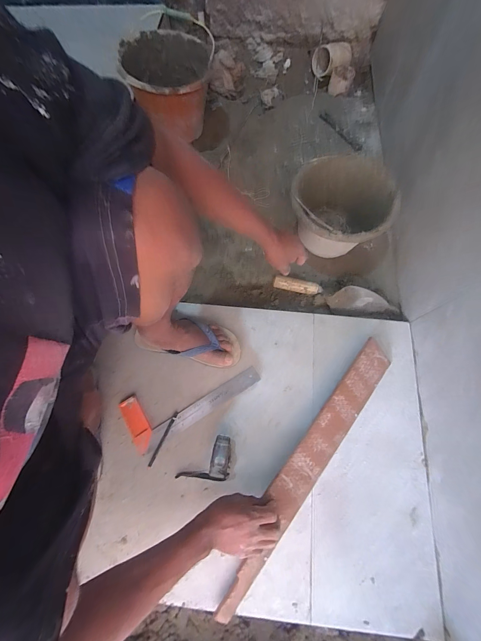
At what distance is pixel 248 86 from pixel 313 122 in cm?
38.5

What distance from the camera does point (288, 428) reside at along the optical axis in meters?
0.584

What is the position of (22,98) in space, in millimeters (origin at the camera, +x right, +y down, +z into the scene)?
(-107, -109, 130)

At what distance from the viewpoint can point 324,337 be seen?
2.128 ft

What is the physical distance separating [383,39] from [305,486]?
1.560 meters

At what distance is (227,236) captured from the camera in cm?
80.4

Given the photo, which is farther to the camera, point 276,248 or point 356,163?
point 356,163

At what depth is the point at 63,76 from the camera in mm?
148

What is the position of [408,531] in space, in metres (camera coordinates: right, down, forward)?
(0.331, 0.415, 0.518)

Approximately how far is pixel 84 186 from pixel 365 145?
3.548 ft

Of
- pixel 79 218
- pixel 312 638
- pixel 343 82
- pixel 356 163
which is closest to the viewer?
pixel 79 218

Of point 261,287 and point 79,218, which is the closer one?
point 79,218

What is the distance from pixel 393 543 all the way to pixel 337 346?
0.399 metres

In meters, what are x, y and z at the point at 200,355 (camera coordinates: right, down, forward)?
(-0.088, 0.078, 0.586)

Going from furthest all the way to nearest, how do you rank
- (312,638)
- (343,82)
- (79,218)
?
(343,82) > (312,638) > (79,218)

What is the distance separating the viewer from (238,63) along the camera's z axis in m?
1.111

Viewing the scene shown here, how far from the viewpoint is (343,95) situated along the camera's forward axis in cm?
106.6

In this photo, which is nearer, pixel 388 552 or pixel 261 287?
pixel 388 552

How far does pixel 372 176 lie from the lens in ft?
2.247

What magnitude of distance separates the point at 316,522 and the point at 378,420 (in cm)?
24.6

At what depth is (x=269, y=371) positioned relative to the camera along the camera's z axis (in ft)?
2.054

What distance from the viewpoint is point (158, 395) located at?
603mm

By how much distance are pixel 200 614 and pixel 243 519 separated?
0.263 meters
